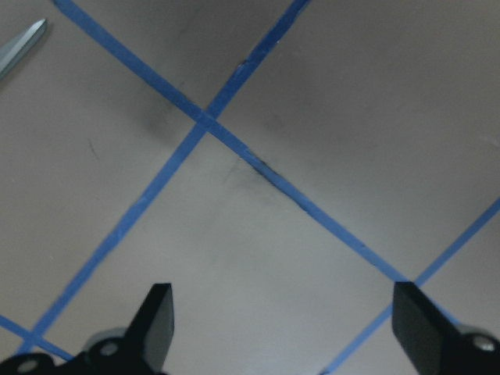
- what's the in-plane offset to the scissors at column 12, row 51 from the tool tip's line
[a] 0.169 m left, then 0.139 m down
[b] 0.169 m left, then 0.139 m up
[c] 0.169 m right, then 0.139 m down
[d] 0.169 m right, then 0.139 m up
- [b] 0.169 m left, then 0.139 m up
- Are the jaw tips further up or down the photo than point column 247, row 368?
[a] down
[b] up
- [b] up
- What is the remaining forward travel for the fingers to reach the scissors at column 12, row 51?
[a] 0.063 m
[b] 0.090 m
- [b] 0.090 m
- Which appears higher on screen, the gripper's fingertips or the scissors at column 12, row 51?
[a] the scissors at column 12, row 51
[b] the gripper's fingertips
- [a] the scissors at column 12, row 51
